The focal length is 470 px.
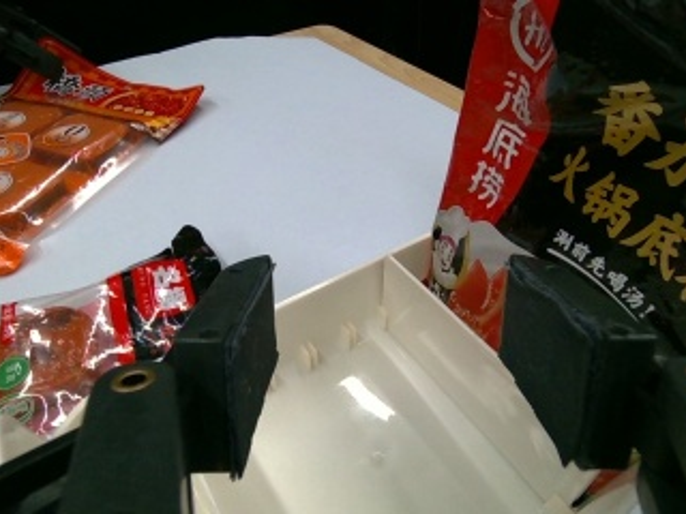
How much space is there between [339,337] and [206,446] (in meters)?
0.18

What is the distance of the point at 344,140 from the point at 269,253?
158 mm

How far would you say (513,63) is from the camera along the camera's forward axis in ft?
0.57

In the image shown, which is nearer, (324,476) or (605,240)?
(605,240)

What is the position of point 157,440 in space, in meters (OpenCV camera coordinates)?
(-0.022, 0.022, 0.055)

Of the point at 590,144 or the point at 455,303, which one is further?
the point at 455,303

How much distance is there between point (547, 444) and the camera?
0.605 feet

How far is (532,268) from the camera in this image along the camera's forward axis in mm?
93

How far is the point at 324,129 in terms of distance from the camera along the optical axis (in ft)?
1.44

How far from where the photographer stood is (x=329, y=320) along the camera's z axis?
241 millimetres

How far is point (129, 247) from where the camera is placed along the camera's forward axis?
12.69 inches

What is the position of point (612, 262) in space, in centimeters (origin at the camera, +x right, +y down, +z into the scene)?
(8.8, 0.2, 15.1)

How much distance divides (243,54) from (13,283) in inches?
15.08

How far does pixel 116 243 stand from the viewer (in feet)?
1.06

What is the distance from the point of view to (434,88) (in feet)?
1.73

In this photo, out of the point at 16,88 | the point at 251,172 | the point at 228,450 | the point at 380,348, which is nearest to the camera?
the point at 228,450

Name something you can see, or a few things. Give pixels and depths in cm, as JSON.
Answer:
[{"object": "cream tray", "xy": [399, 427], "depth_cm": 22.7}, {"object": "black sauce bag", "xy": [667, 161], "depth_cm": 13.2}]
